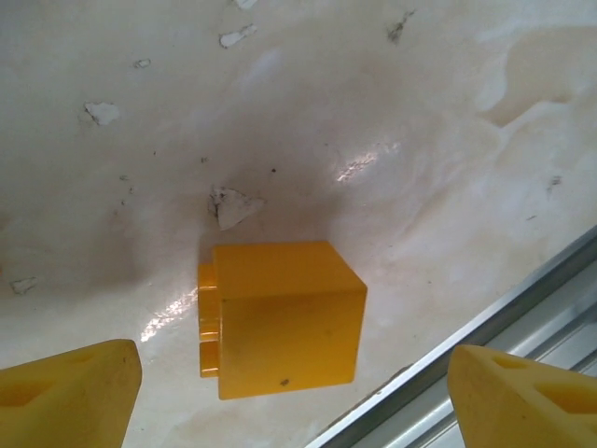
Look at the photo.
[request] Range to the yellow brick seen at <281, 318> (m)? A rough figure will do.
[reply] 0.09 meters.
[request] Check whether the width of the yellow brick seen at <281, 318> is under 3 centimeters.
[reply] No
